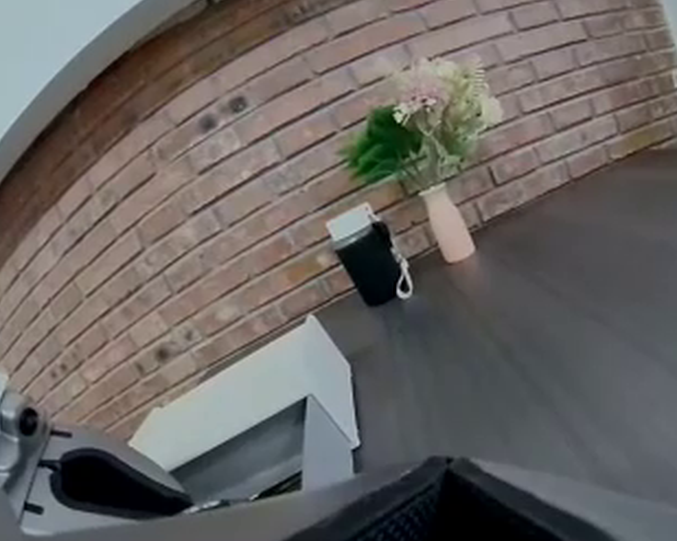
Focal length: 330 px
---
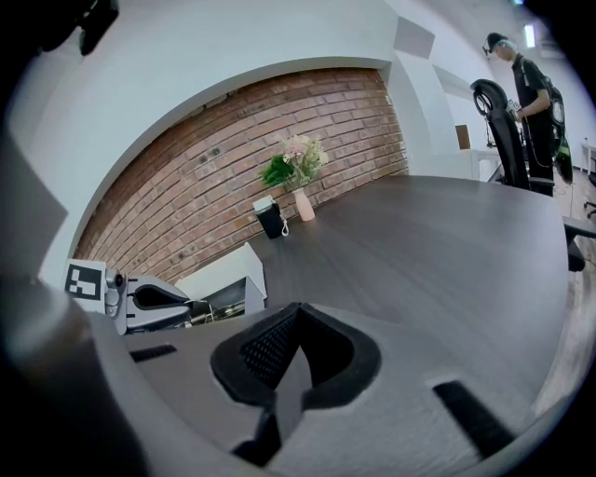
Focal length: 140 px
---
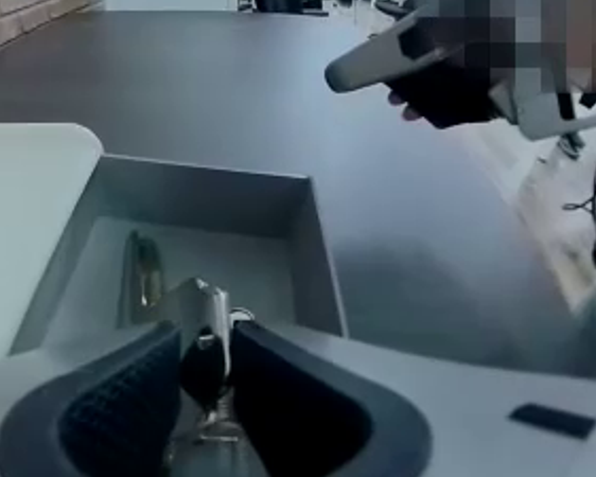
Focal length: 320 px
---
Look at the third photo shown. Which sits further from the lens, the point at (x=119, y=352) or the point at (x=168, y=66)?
point at (x=168, y=66)
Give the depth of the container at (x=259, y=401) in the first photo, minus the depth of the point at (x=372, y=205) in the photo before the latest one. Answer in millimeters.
-172
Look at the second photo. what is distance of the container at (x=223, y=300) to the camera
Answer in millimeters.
244
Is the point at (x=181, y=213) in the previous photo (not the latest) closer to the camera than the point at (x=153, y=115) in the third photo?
No.
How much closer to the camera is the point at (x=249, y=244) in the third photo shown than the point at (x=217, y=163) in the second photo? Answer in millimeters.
337
